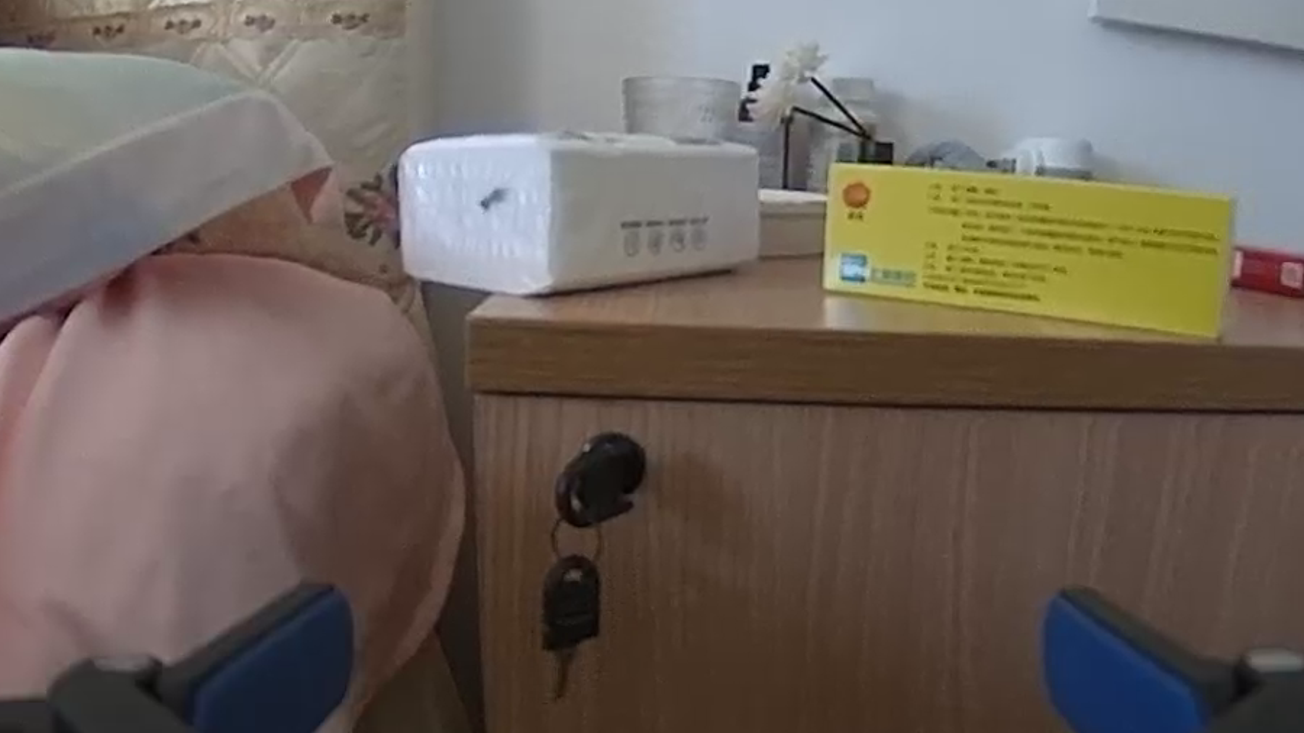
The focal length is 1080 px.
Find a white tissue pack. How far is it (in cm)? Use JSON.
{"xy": [520, 215], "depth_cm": 38.4}
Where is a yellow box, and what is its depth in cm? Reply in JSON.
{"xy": [980, 241], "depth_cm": 39.7}
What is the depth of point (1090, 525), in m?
0.370
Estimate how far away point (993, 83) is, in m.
0.786
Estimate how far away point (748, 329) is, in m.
0.349
